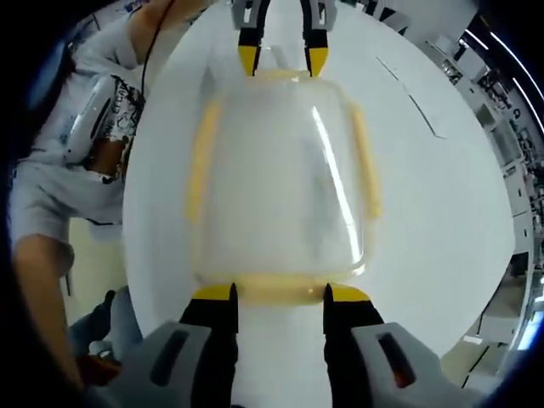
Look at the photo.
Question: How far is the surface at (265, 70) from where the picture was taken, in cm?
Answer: 25 centimetres.

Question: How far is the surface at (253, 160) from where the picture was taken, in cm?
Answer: 20 centimetres.

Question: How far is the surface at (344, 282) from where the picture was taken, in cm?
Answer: 18 centimetres.

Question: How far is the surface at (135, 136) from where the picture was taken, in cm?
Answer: 21 centimetres.

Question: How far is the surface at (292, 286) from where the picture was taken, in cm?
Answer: 12 centimetres.

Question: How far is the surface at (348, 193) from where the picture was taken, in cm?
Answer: 20 centimetres.

